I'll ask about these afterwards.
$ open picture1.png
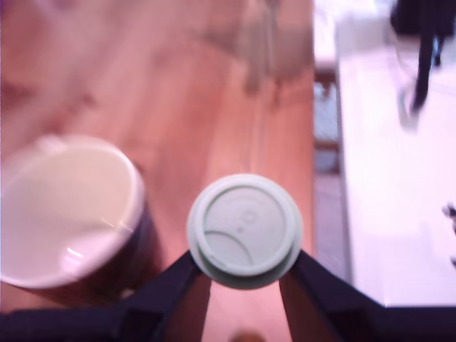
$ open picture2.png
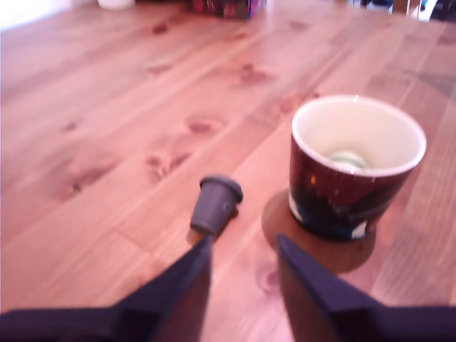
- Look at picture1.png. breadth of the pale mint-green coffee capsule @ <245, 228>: 3.5cm
